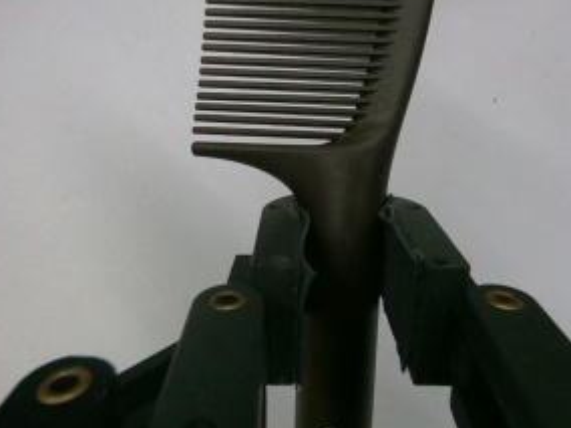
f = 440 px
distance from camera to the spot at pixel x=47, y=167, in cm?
About 22.1 centimeters

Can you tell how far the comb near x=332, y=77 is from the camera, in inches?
About 3.2 inches

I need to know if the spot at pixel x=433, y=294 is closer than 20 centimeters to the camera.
Yes

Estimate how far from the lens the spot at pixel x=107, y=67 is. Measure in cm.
About 24.9 centimeters

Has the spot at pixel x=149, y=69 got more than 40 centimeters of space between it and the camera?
No

